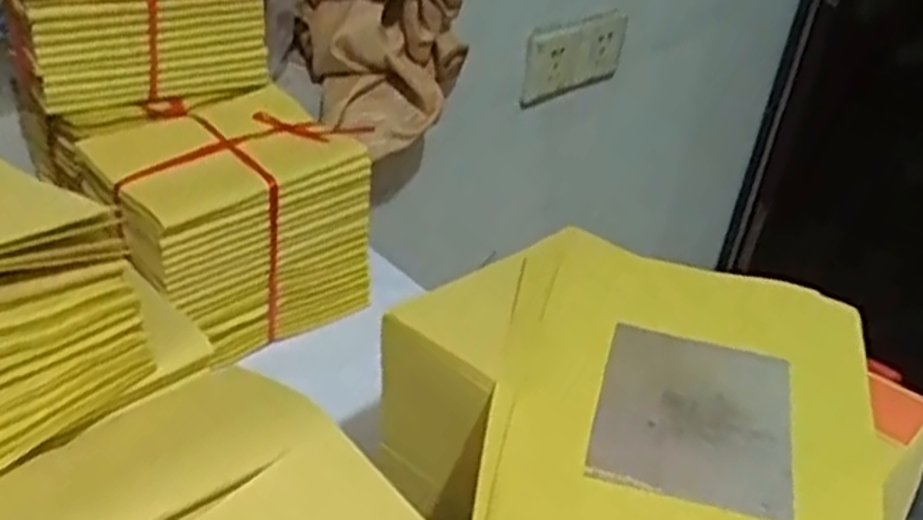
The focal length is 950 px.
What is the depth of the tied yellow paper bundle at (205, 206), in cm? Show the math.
Opposite edges: (125, 242), (370, 172)
Physical span ≈ 18.3 cm
Span in the image = √((370 - 125)² + (242 - 172)²) = 255 px
Distance from the camera = focal length × physical span / span in the image = 950 × 18.3 / 255 = 68.2 cm
